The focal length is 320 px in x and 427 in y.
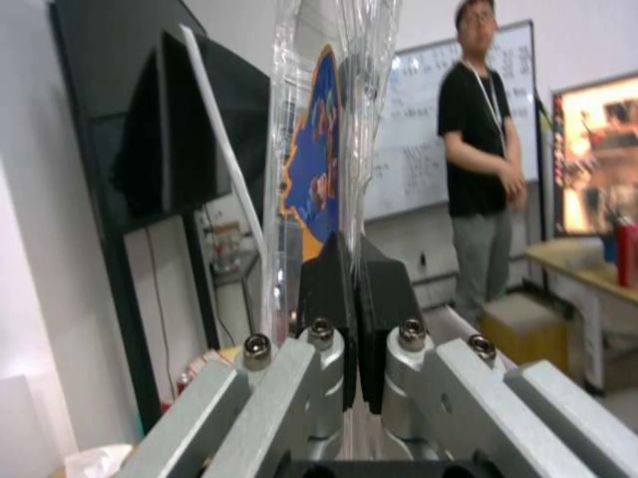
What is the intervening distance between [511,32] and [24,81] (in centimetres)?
277.8

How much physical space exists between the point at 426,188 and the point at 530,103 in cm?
90.0

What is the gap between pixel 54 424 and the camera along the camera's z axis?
0.685 meters

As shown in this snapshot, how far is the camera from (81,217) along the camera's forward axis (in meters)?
0.809

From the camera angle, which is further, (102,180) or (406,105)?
(406,105)

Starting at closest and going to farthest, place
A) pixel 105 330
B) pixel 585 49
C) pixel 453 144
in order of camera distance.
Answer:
1. pixel 105 330
2. pixel 453 144
3. pixel 585 49

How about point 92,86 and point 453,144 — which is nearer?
point 92,86

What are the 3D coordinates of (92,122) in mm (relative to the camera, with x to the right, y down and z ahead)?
(-480, -188, 675)

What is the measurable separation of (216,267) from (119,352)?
91.5cm

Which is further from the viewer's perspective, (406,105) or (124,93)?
(406,105)

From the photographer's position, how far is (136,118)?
819mm

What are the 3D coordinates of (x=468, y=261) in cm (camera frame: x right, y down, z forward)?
(82.1, 8.6, 178.0)

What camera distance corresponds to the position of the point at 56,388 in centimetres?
69.2

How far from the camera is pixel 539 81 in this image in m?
2.378

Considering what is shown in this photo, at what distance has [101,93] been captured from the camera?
0.698 metres

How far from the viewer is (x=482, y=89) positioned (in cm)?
168.9

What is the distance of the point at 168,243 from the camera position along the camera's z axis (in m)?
1.172

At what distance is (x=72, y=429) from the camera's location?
0.716 m

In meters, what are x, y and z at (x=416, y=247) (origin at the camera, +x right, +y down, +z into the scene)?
(0.862, 0.050, 2.884)

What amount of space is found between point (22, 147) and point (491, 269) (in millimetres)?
1973

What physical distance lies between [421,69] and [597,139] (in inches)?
63.11

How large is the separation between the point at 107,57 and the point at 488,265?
1.841 meters

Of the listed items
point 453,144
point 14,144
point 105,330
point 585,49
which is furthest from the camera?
point 585,49
